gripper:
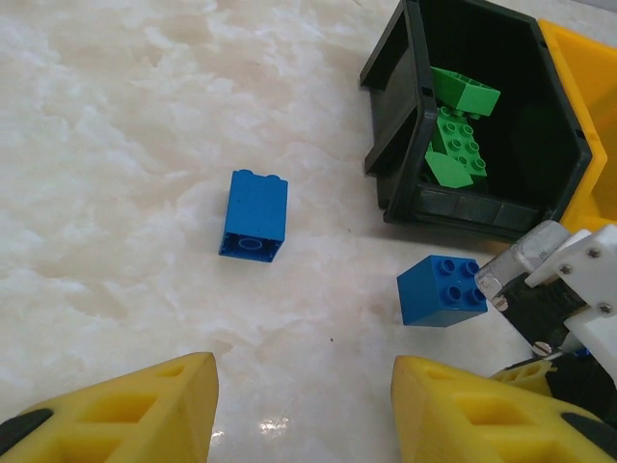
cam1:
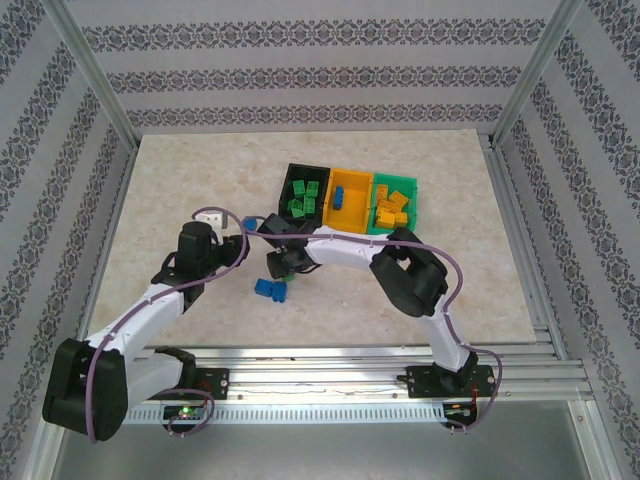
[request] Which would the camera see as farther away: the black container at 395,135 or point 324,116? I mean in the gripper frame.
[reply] point 324,116
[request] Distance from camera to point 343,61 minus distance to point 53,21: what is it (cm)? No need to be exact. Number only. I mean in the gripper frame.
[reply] 7
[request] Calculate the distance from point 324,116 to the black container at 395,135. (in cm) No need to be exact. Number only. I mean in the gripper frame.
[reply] 8
